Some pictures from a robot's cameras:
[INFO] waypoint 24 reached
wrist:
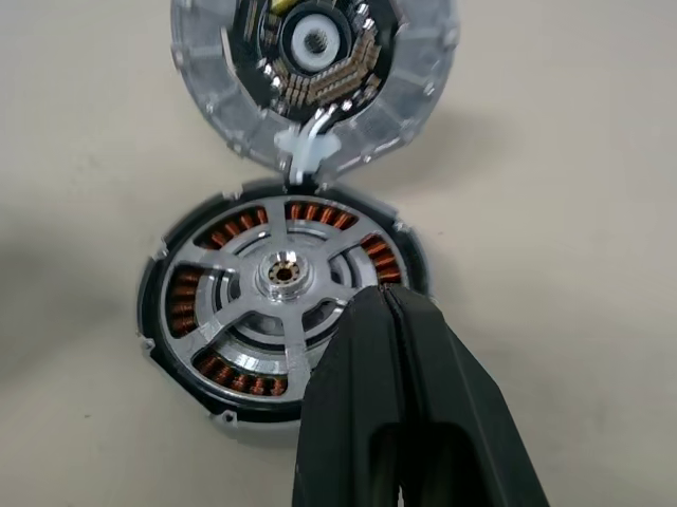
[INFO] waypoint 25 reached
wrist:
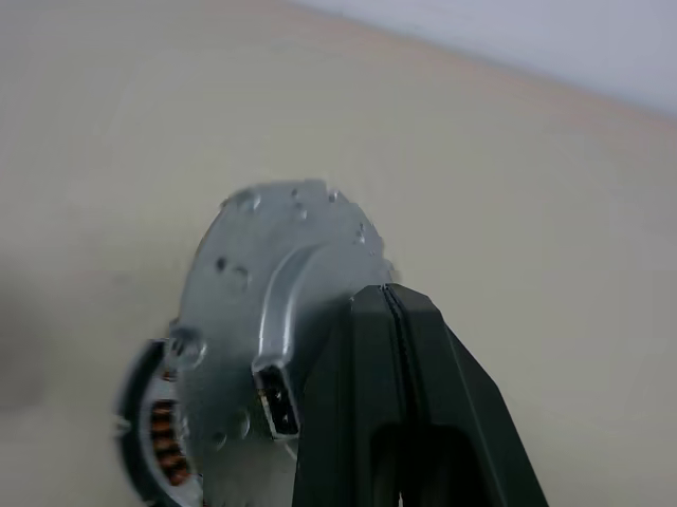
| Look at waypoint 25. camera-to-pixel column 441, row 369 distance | 6.6 cm |
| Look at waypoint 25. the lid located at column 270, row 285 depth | 9.0 cm |
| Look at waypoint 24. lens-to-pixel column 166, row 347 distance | 12.8 cm |
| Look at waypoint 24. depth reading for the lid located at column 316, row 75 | 14.9 cm |
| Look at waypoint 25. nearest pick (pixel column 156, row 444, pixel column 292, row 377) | Pixel column 292, row 377 |
